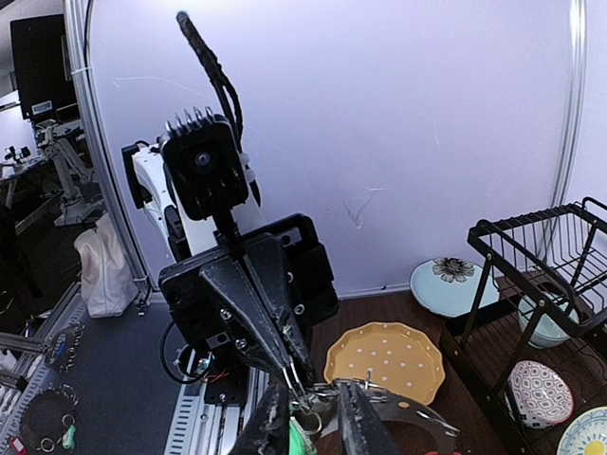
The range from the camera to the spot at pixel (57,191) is 335.6 cm.
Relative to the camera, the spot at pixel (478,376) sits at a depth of 37.6 cm.
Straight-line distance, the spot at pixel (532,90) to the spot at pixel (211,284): 71.2 cm.
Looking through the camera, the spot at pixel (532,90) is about 52.4 cm away.
